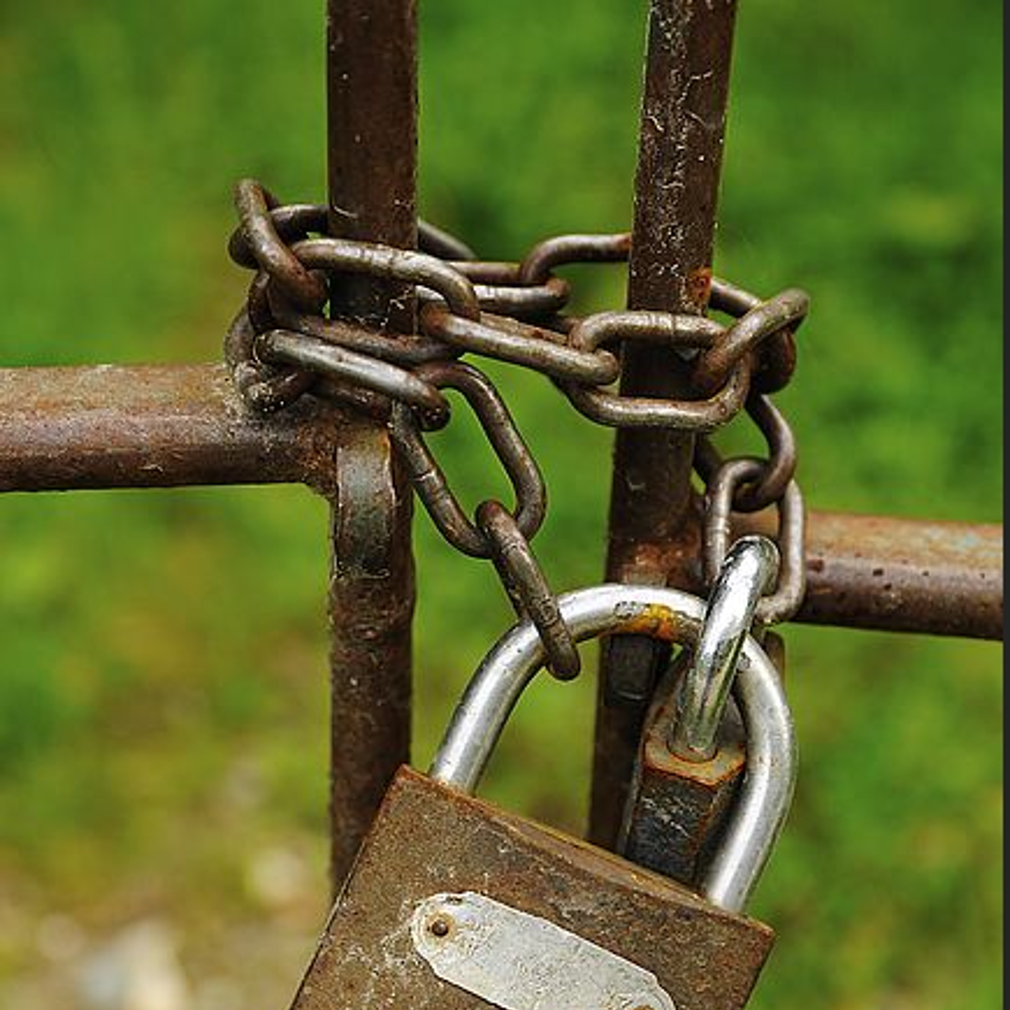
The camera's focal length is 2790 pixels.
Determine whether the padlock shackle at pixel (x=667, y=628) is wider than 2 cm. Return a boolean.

true

